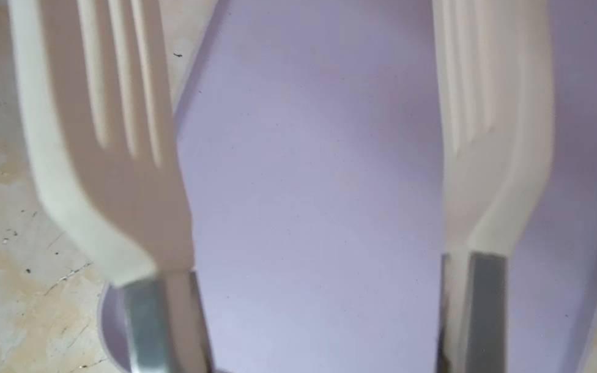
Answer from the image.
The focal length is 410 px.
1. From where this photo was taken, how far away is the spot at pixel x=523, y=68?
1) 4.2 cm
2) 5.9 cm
2) 5.9 cm
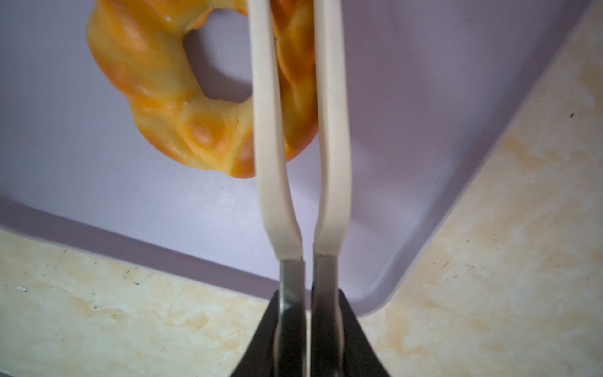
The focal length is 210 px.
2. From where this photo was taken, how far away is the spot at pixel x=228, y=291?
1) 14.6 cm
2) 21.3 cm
1) 14.6 cm
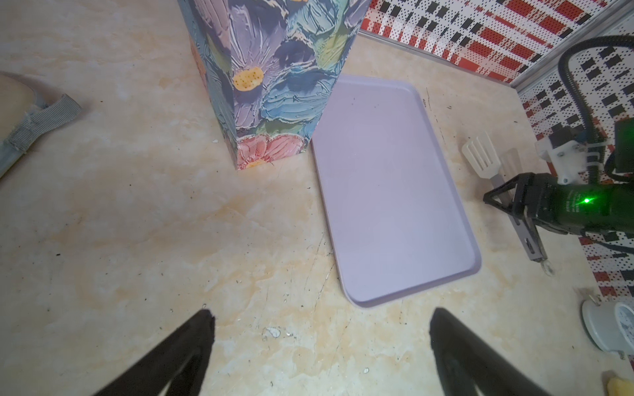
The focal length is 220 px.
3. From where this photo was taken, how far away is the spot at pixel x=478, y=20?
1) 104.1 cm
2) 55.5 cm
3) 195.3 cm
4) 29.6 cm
2) 55.5 cm
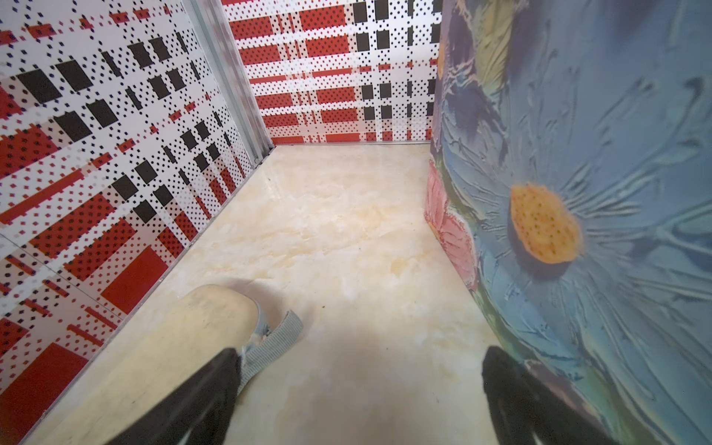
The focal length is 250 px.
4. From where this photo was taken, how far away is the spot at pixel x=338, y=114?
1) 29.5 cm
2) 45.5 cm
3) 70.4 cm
2) 45.5 cm
